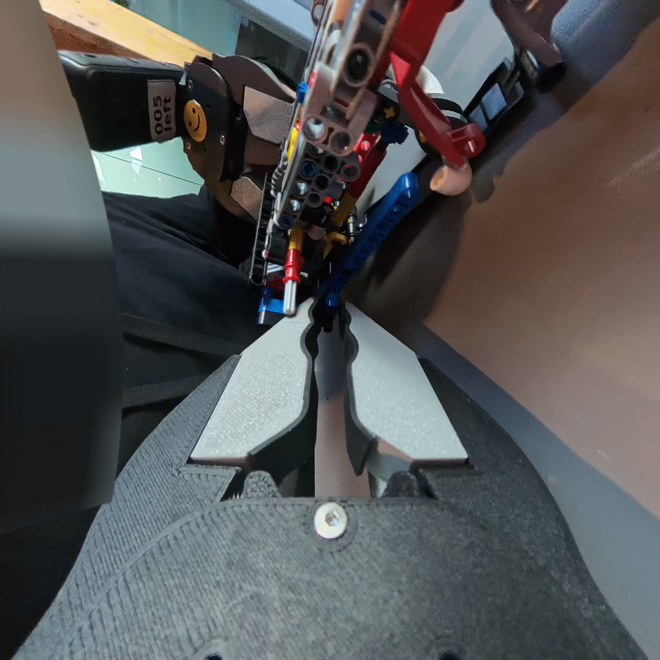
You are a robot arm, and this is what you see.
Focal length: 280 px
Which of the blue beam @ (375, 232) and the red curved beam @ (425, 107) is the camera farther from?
The blue beam
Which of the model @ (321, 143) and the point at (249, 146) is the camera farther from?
The point at (249, 146)
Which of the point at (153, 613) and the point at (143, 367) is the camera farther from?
The point at (143, 367)
